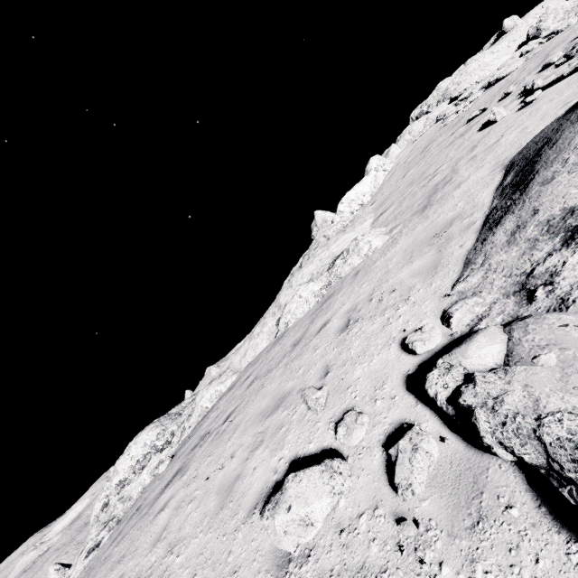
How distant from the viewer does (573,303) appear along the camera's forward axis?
2939 millimetres

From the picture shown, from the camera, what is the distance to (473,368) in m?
3.12

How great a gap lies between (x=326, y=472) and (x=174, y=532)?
167 inches

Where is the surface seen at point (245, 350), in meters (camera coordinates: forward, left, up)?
(13.68, 2.07, -2.93)

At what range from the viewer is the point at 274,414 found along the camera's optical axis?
6.08 m

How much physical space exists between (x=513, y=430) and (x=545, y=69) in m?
18.0

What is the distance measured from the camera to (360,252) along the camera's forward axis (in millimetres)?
9906

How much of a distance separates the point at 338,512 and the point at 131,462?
13363 mm

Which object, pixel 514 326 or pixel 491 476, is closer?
pixel 491 476

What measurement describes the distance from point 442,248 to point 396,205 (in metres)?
6.97

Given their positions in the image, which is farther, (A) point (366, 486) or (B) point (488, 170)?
(B) point (488, 170)

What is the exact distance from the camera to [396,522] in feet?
9.27

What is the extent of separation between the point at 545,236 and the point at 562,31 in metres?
27.5

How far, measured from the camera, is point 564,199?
396cm

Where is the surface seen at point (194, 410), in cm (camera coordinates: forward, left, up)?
(1300, 425, -546)

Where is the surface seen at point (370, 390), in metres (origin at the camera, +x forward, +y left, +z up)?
(4.47, -1.26, -1.57)

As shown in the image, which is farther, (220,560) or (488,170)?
(488,170)

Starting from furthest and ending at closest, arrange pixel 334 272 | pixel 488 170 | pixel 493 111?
pixel 493 111
pixel 334 272
pixel 488 170

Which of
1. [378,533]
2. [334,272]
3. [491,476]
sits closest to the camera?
[491,476]

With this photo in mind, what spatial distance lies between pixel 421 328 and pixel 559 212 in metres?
2.40

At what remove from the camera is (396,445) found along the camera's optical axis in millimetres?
3201

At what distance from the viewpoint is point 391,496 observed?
305cm

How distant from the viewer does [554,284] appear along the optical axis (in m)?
3.28
